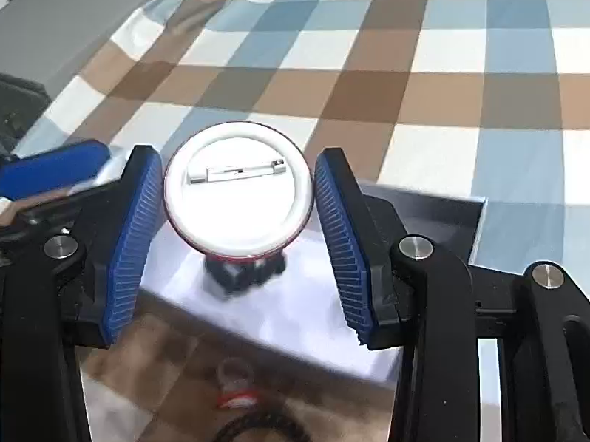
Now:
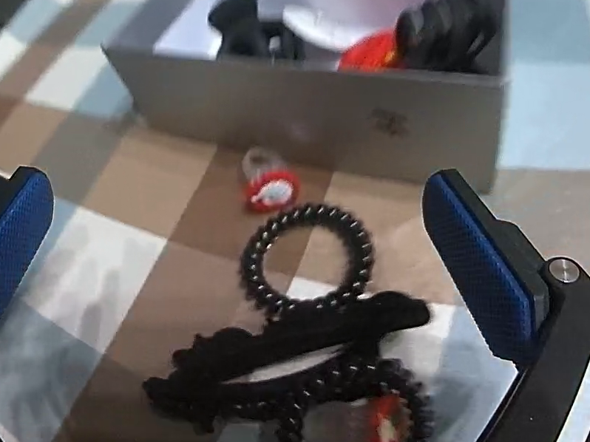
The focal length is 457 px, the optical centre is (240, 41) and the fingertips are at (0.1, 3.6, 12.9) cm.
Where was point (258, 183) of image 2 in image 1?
[228, 395]
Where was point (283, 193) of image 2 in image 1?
[248, 403]
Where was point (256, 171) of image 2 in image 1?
[228, 382]
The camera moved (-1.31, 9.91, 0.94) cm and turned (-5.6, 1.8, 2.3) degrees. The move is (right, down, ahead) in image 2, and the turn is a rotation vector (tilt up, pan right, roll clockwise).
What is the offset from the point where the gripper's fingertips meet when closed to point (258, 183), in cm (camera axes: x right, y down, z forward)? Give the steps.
In image 1: (228, 395)
Lens distortion: too large to triangulate
Estimated depth ~ 18.3 cm
Right of the camera ~ 0.8 cm
Down from the camera ~ 5.9 cm
Offset = (right, down, depth) - fingertips = (0.8, 5.9, 18.3) - (0.1, 3.6, 12.9) = (0.7, 2.3, 5.4) cm
Between the fingers? no
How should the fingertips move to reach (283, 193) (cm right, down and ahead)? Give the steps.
In image 1: (248, 403)
Lens distortion: too large to triangulate
Estimated depth ~ 18.6 cm
Right of the camera ~ 1.8 cm
Down from the camera ~ 6.4 cm
Offset = (right, down, depth) - fingertips = (1.8, 6.4, 18.6) - (0.1, 3.6, 12.9) = (1.7, 2.8, 5.7) cm
Between the fingers? no
